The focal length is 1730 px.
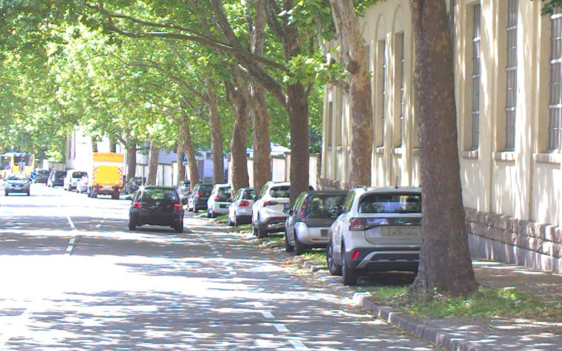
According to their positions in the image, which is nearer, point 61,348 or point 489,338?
point 61,348

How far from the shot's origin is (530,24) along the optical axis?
3473cm

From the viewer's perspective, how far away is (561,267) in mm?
30400

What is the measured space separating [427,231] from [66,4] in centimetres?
1773

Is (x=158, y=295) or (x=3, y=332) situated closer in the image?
(x=3, y=332)

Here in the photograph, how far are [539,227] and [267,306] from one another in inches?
448

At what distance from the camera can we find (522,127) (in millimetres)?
35543

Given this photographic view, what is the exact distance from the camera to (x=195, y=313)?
806 inches

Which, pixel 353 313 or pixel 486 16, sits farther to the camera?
pixel 486 16

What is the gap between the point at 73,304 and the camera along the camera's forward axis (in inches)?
842

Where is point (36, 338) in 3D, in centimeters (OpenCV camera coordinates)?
(-239, 158, 1688)

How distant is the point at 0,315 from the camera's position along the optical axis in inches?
769

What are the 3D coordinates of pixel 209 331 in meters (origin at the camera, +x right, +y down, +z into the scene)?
(-0.75, 1.63, 18.21)

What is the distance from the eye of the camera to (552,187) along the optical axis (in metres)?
32.0

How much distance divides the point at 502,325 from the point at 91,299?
664 centimetres

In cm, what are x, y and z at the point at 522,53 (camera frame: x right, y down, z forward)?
(490, -245, 3557)

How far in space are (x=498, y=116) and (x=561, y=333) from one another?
19.8m

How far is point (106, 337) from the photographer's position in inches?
676

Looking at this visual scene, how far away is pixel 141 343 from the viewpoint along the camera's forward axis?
16702mm

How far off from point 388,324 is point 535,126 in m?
14.2

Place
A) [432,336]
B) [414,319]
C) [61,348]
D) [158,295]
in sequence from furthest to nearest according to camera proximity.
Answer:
[158,295] → [414,319] → [432,336] → [61,348]

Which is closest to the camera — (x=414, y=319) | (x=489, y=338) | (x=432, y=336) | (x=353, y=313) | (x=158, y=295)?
(x=489, y=338)

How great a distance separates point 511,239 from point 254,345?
738 inches
